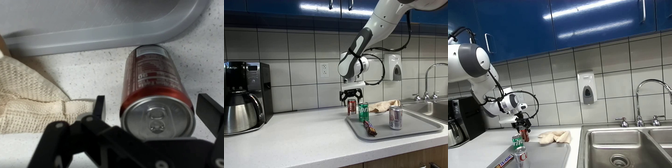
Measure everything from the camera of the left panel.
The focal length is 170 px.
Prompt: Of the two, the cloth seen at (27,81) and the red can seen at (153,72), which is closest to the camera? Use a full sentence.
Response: Of the red can seen at (153,72) and the cloth seen at (27,81), the one nearer the lens is the red can.

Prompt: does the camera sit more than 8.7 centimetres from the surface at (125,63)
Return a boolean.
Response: True

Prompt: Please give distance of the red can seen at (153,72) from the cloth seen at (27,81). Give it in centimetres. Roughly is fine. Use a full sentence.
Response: The Euclidean distance from the red can seen at (153,72) to the cloth seen at (27,81) measures 16 centimetres.

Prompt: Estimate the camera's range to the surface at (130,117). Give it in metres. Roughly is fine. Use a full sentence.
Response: The surface at (130,117) is at a depth of 0.13 metres.

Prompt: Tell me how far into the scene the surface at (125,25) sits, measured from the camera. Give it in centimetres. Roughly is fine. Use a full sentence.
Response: The surface at (125,25) sits 19 centimetres from the camera.

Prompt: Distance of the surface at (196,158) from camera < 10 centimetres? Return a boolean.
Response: True

